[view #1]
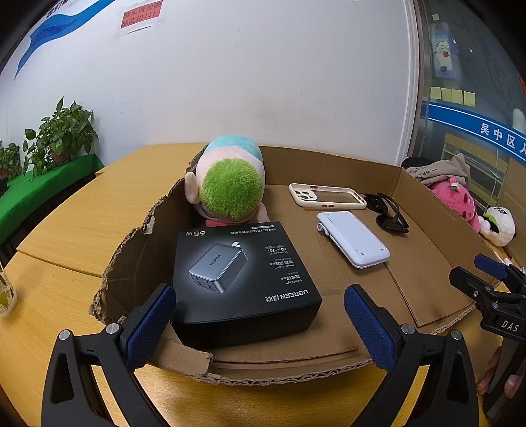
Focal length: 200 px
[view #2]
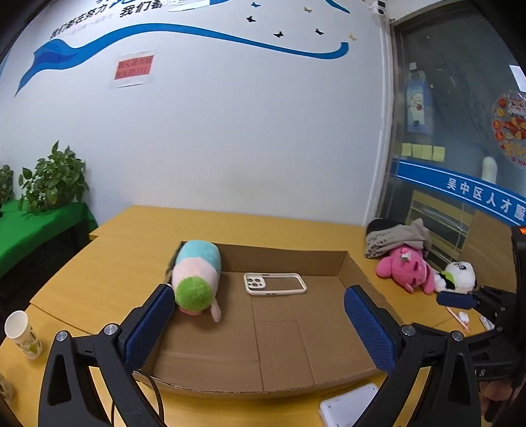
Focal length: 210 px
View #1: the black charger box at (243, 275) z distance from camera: 138 millimeters
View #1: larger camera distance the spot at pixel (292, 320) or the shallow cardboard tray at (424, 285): the shallow cardboard tray at (424, 285)
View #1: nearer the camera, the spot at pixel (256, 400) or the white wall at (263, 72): the spot at pixel (256, 400)
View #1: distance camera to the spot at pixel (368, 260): 205 millimeters
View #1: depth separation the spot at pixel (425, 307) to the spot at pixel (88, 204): 144 millimeters
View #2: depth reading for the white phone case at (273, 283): 483 millimeters
